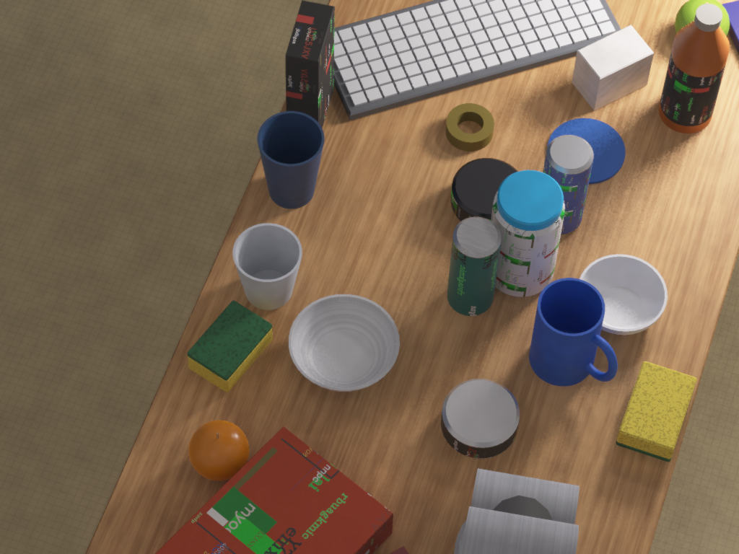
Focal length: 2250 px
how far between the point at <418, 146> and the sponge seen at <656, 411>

0.45 metres

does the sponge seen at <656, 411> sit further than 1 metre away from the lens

yes

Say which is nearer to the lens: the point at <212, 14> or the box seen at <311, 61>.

the box seen at <311, 61>

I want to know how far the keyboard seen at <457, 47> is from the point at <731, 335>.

1.06 metres

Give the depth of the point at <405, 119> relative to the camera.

2.69 metres

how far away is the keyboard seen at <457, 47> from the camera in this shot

2.73 metres

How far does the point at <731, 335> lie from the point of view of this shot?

3.60 metres

